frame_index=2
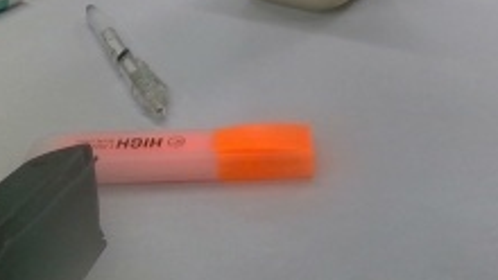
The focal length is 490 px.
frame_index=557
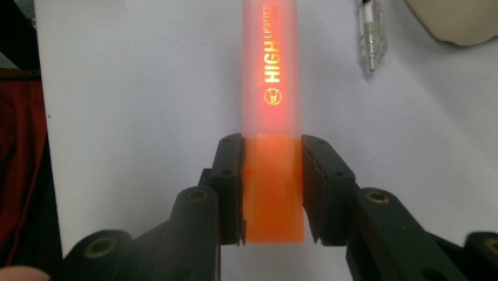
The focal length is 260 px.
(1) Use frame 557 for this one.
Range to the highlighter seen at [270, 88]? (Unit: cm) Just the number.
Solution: 8.7
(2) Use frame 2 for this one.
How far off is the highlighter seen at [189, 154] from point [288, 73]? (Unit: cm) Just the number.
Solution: 9.1
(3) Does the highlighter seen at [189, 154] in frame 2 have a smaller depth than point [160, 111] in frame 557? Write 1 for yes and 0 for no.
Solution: 0
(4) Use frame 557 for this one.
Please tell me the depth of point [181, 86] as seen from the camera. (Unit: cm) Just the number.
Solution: 17.5
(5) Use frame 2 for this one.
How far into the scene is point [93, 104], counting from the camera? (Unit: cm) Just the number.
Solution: 25.7
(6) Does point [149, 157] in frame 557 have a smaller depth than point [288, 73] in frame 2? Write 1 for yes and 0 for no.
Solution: 1
